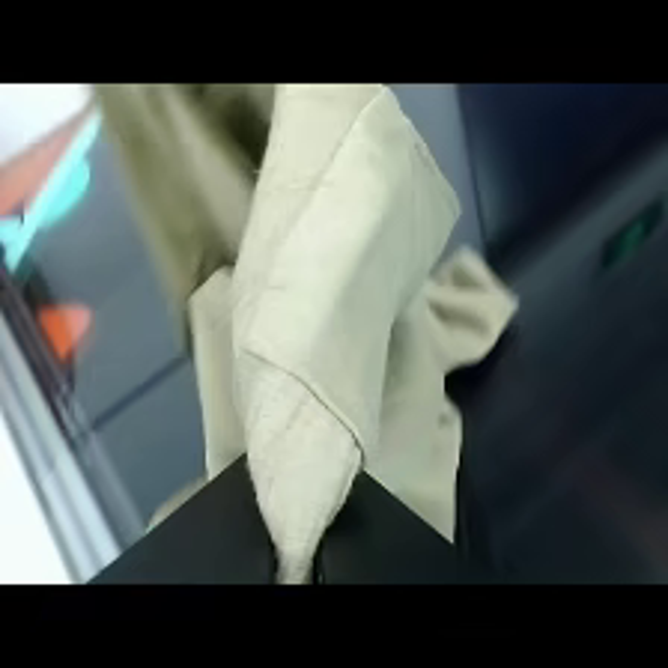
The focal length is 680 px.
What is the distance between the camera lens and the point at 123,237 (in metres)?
0.826

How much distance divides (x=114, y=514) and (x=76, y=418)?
0.422ft

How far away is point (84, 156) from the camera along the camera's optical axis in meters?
0.975

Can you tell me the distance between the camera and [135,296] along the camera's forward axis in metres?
0.752

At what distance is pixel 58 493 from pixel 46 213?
1.497 ft

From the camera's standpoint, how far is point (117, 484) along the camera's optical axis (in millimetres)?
604

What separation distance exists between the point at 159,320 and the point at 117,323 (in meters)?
0.054

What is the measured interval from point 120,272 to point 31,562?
1.129 ft

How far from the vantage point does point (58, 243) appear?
866 millimetres

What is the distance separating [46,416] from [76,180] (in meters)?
0.406

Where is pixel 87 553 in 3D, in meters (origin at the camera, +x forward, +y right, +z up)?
(0.571, -0.168, -0.152)

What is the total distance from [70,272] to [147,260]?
10.7 cm

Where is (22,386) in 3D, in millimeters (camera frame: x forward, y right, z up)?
(728, -284, -16)

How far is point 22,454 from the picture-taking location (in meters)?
0.665

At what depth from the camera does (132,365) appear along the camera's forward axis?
688mm

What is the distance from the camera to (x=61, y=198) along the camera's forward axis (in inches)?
36.60

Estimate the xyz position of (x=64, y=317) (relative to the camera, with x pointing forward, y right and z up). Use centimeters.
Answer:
(77.3, -25.5, 6.0)

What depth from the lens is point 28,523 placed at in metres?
0.610
